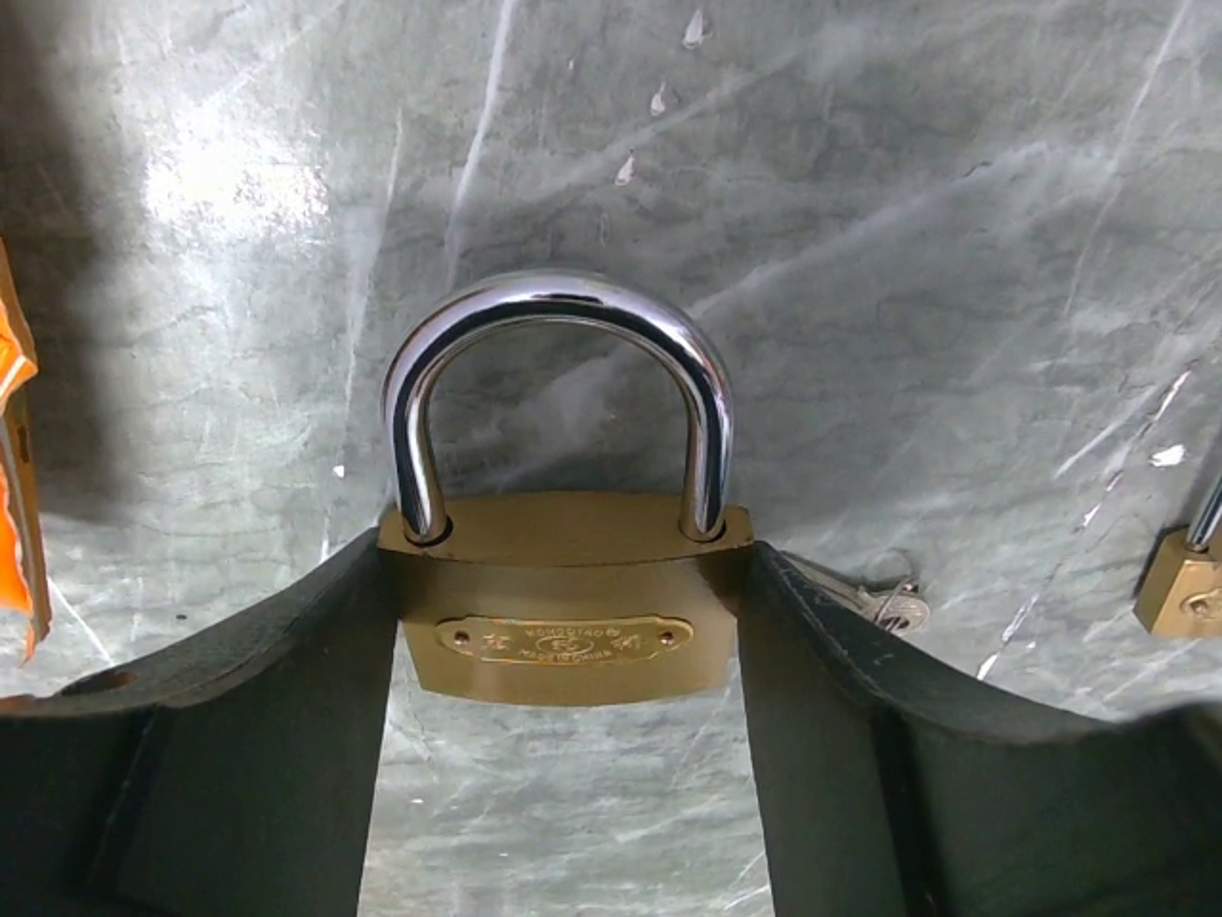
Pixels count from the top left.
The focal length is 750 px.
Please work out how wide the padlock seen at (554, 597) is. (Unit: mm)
54 mm
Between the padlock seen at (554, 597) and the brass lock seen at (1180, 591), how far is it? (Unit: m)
0.139 m
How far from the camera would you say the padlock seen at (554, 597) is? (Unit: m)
0.130 m
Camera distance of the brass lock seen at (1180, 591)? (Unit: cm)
16.2 cm
